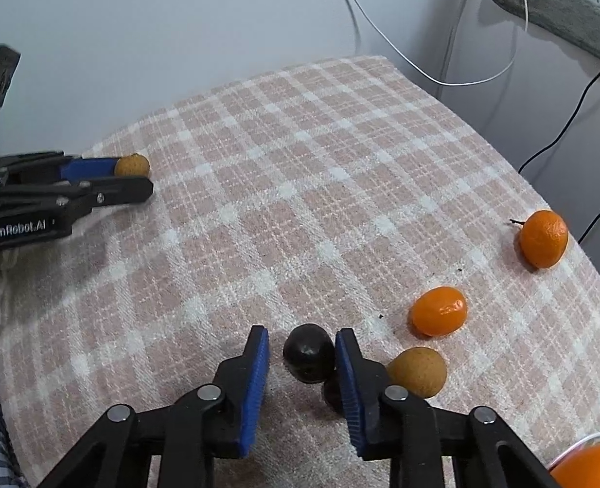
What's the distance from my viewpoint to the dark fruit at <308, 360> (centimeters)? No need to be exact. Digits only.
12

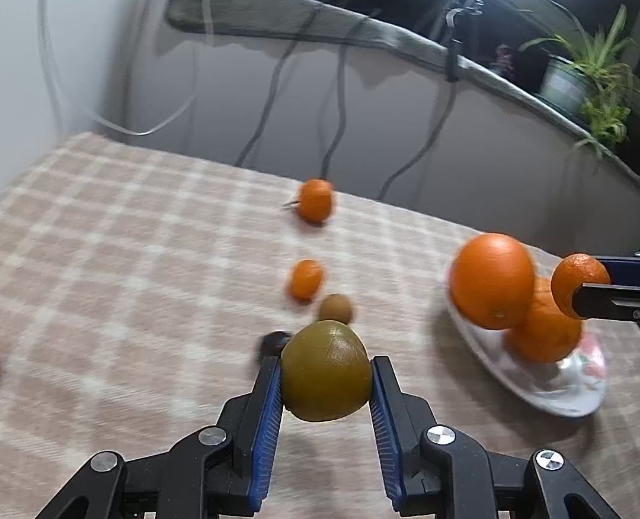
What's the distance from my viewpoint to the surface at <510, 302> (centimeters)? No need to be exact. Digits only.
21

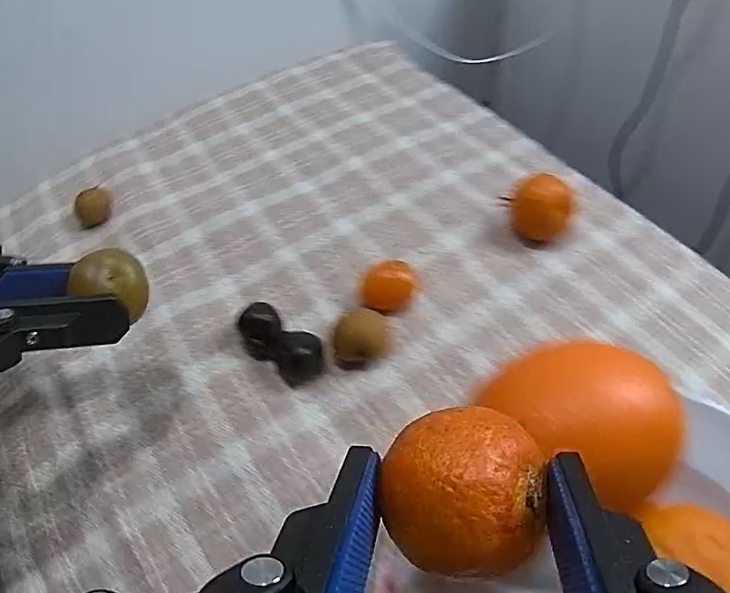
What's the distance from my viewpoint to the rough-skinned mandarin at <463, 492> (centimeters)? No need to be exact. Digits only.
10

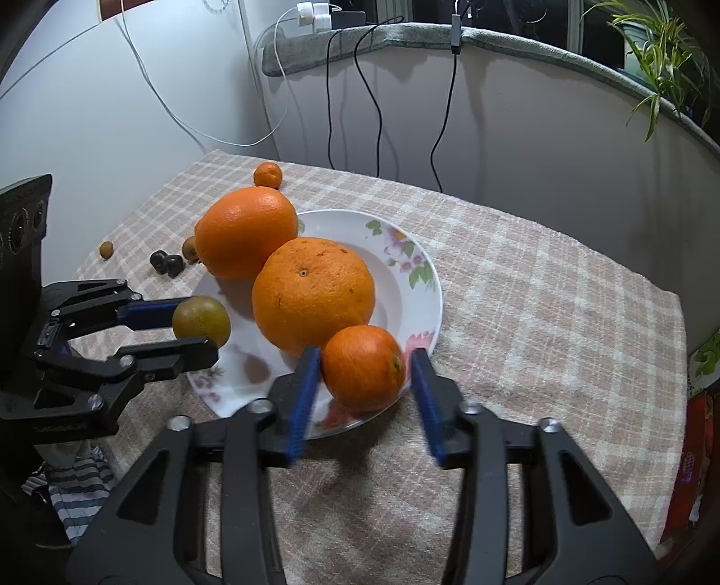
What's the distance from my viewpoint to the white floral plate at <423, 288> (centimeters)? No need to be exact. Digits only.
17

